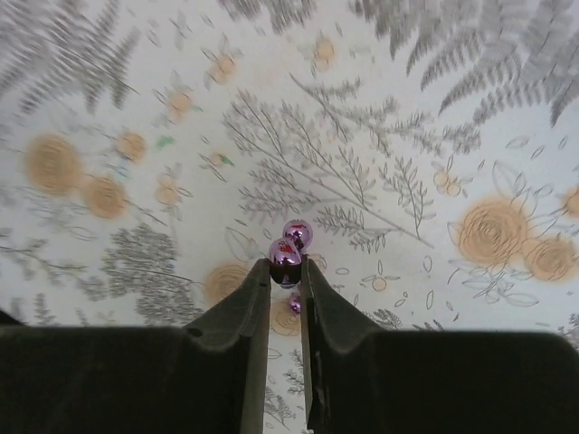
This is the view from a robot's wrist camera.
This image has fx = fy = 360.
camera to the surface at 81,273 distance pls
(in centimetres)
24.6 centimetres
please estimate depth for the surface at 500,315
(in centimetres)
23.1 centimetres
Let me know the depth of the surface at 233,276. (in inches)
9.4 inches
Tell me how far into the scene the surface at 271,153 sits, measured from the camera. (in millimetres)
224 millimetres
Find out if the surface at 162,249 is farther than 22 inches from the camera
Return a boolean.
false
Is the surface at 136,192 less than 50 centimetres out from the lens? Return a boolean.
true
